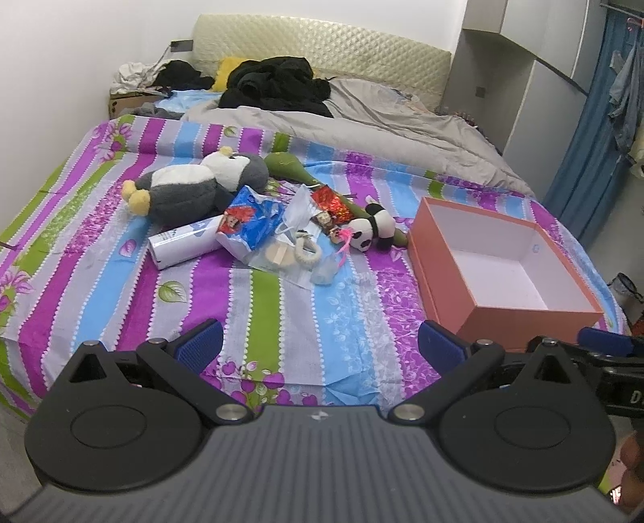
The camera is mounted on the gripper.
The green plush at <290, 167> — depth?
about 30.1 in

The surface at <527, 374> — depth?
about 2.6 in

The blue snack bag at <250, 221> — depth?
about 20.5 in

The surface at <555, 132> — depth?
about 67.5 in

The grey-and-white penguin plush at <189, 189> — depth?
about 20.2 in

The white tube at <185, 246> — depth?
about 18.7 in

